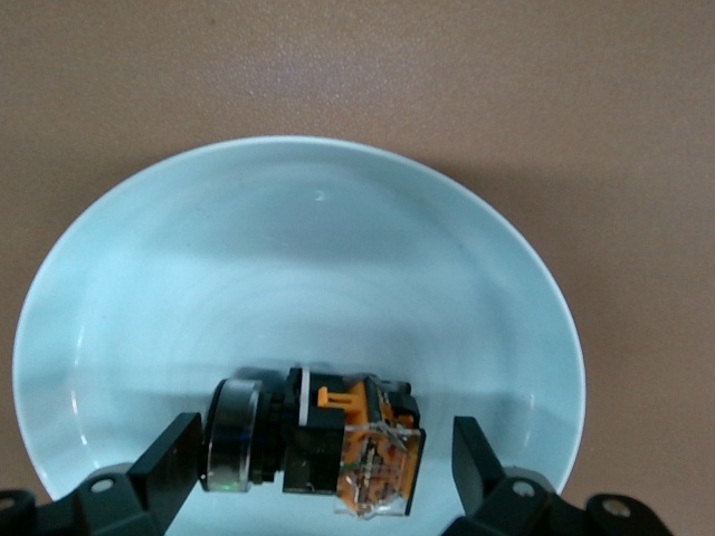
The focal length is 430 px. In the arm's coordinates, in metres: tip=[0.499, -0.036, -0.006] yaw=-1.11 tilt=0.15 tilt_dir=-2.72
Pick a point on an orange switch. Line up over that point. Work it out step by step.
Orange switch: pixel (335, 440)
Spot straight below the gripper: (331, 427)
Offset right in the picture ~ 0.003 m
Offset up in the picture ~ 0.017 m, after correcting for the viewing angle (in raw pixels, the point is below the landing spot)
Picture right, in the arm's axes = (cos(yaw), sin(yaw)) = (cos(-1.11), sin(-1.11)) = (0.445, -0.896)
Picture up, in the arm's axes = (-sin(yaw), cos(yaw)) = (0.896, 0.445)
Move = offset right * picture right + offset up * picture up = 0.003 * (0.445, -0.896) + 0.017 * (0.896, 0.445) = (0.017, 0.005) m
Goal = tip + move = (0.499, -0.036) + (0.017, 0.005) = (0.516, -0.031) m
Length of the move = sqrt(0.017**2 + 0.005**2) = 0.018 m
Already lined up (within 0.02 m)? 0.018 < 0.02, so yes
